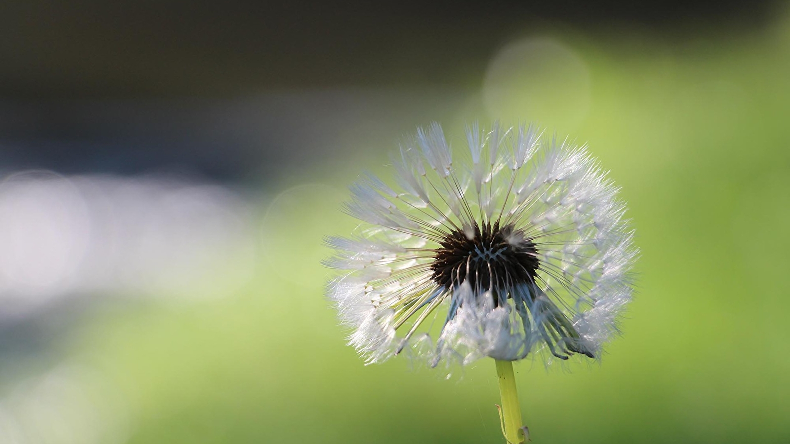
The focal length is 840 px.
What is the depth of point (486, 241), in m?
0.125
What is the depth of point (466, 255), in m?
0.125
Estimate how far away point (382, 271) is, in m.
0.135
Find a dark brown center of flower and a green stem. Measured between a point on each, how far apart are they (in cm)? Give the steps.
Dark brown center of flower: at (485, 257), depth ≈ 12.3 cm
Green stem: at (509, 403), depth ≈ 11.1 cm
Difference in the image plane ≈ 1.9 cm
Depth difference = 12.3 - 11.1 = 1.2 cm
Total distance = sqrt(difference in the image plane^2 + depth difference^2) = sqrt(1.9^2 + 1.2^2) = 2.2 cm
